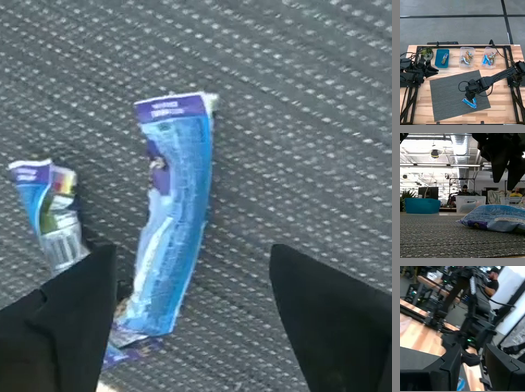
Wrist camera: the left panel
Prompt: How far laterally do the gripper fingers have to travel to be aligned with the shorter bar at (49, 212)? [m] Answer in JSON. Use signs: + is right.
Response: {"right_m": -0.066}

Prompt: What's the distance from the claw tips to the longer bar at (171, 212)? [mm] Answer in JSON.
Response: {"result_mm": 50}

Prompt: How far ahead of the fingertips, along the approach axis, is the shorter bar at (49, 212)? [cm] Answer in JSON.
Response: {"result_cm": 6.6}

